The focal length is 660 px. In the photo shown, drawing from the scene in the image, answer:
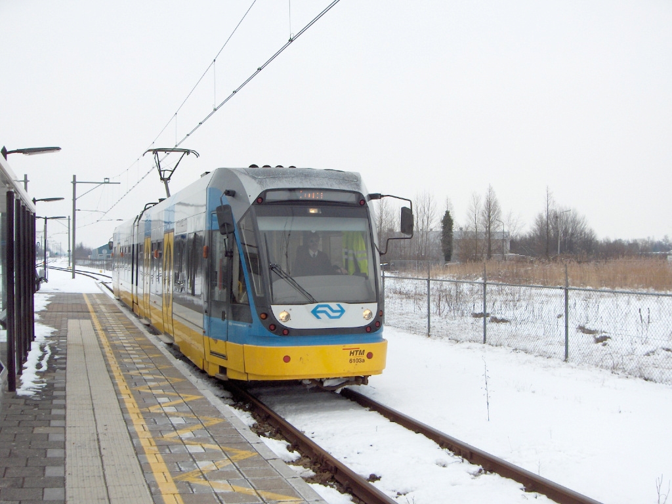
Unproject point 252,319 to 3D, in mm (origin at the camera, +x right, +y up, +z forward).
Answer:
(-997, -816, 7887)

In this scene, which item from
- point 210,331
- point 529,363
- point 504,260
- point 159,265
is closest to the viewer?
point 210,331

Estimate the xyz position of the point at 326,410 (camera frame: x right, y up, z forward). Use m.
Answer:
(-0.12, -2.03, 8.39)

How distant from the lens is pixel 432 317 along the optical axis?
18875 millimetres

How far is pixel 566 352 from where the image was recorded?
11.7m

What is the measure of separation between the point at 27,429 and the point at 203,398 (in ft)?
7.54

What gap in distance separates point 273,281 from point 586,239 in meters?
62.2

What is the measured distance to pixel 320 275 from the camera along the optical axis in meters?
8.14

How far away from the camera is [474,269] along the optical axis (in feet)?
87.4

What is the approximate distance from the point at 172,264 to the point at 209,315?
363 cm

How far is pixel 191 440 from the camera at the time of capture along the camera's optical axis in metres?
6.50

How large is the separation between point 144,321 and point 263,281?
40.0 ft

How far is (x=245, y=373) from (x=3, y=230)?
3.28 m

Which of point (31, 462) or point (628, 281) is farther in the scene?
point (628, 281)

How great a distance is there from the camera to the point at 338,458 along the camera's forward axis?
20.8 ft

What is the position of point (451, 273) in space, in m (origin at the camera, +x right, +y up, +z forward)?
(5.02, -0.95, 28.47)

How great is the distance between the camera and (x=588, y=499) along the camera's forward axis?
4895 millimetres

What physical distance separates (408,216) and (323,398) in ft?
9.15

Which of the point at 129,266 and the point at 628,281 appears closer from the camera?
the point at 628,281

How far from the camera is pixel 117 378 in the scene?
980 centimetres

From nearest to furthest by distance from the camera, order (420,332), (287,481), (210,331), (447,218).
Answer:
(287,481), (210,331), (420,332), (447,218)

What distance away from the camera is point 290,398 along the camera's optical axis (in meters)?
9.14
